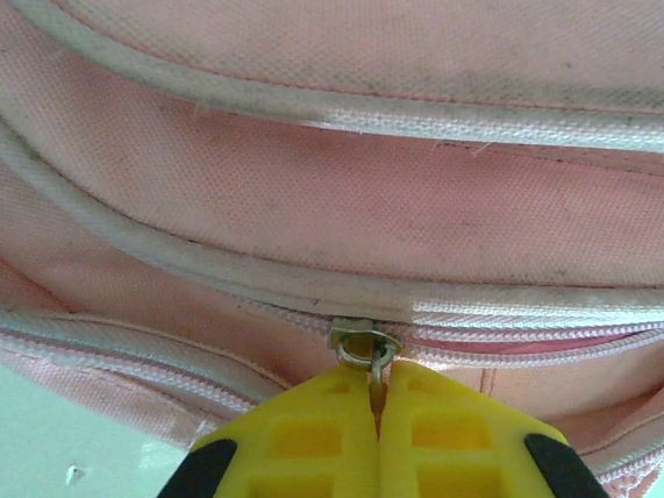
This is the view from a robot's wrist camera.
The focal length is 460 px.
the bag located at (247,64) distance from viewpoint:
2.7 in
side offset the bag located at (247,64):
left: 0.8 in
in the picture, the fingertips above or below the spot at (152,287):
below
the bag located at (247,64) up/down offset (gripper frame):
up: 2.5 in
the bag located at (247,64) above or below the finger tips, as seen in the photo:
above
